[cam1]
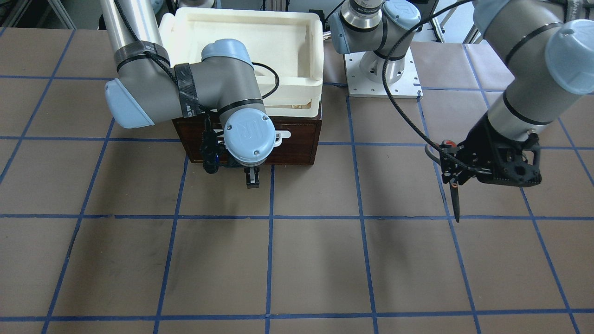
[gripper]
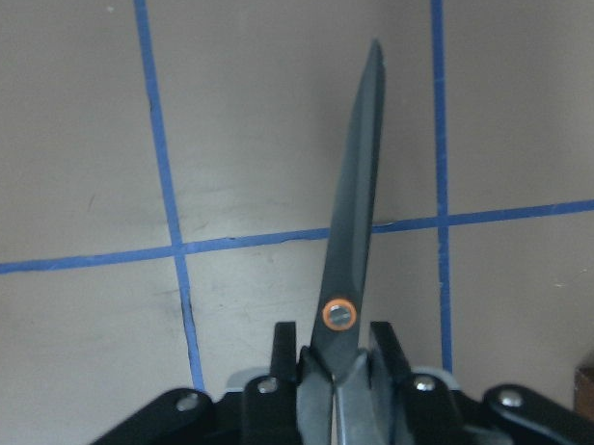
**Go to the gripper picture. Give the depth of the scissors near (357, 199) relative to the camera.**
13.8cm from the camera.

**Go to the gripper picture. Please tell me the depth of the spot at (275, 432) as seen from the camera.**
9.0cm or so.

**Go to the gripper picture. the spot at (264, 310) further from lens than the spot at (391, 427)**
yes

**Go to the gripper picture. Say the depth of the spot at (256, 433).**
8.9cm from the camera.

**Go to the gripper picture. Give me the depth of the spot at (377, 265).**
It's about 40.8cm away.

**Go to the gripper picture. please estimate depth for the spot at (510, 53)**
37.3cm from the camera.

